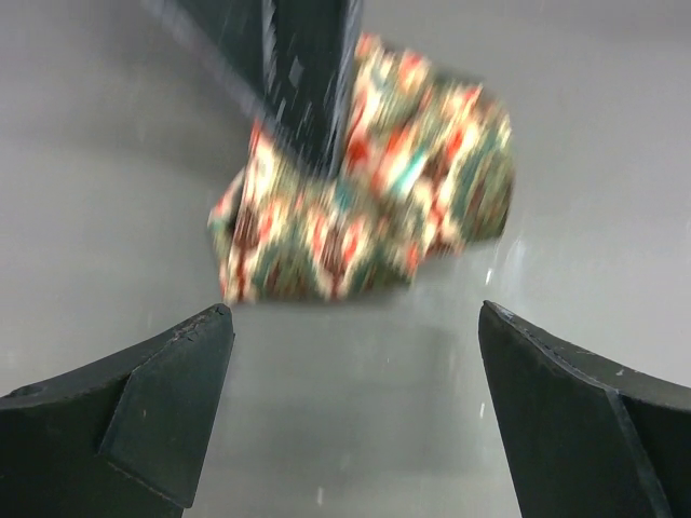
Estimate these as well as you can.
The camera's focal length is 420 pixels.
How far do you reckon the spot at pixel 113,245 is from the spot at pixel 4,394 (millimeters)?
69
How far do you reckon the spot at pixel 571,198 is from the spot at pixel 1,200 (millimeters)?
239
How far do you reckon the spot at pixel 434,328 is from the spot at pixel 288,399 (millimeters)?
65
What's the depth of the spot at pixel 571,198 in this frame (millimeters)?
185
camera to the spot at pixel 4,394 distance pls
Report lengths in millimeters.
160
